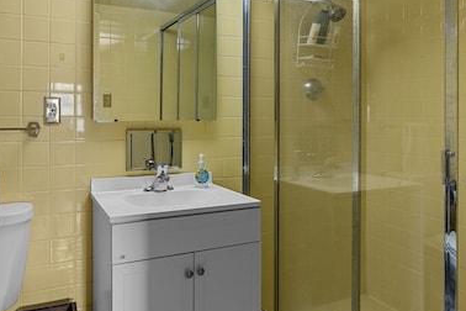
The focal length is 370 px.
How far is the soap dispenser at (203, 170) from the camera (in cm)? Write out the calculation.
Endpoints: (202, 153), (202, 187)
Actual size ≈ 17.5 cm
Size in the image = 187 - 153 = 34 px
Distance from the camera = focal length × actual size / size in the image = 370 × 17.5 / 34 = 190.4 cm
